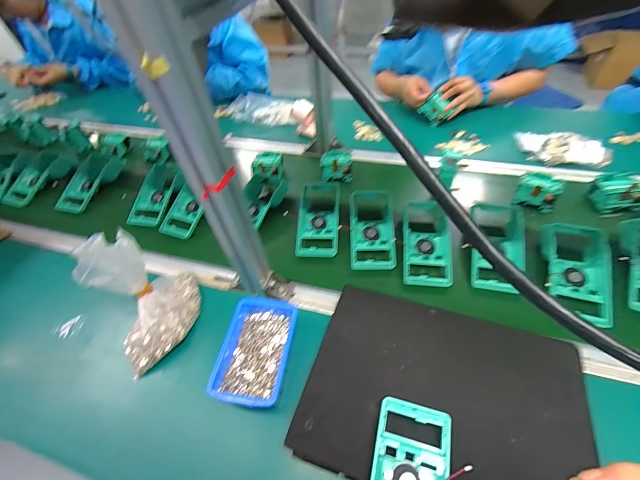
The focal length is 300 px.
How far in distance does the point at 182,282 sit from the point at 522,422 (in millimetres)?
558

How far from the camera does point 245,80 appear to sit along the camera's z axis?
1074 millimetres

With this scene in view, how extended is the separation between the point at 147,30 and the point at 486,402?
538 mm

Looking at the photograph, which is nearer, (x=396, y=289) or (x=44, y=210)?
(x=396, y=289)

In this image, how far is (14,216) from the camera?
72.7 centimetres

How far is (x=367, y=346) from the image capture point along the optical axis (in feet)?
1.439

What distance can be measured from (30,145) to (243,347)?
3.460ft

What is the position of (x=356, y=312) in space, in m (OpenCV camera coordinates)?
(0.057, 0.115, 0.475)

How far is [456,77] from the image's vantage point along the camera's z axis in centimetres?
84.6

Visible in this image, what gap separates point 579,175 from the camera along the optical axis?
65.1 cm

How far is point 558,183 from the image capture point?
2.023ft

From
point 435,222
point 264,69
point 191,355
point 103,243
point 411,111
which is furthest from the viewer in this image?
point 264,69

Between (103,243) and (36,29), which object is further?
(36,29)

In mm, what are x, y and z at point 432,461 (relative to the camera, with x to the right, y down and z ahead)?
(130, 255, 348)

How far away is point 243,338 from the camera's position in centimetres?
48.0

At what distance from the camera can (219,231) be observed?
16.65 inches

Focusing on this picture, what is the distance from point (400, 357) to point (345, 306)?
0.110m

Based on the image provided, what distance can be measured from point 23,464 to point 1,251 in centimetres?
98.0

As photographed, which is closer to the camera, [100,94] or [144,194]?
[144,194]

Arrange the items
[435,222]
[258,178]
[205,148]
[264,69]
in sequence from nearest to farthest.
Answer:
[205,148] → [435,222] → [258,178] → [264,69]

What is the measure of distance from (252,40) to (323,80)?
0.559 metres

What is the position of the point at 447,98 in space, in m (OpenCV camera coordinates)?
(0.352, -0.390, 0.836)

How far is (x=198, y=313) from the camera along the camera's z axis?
1.749 feet
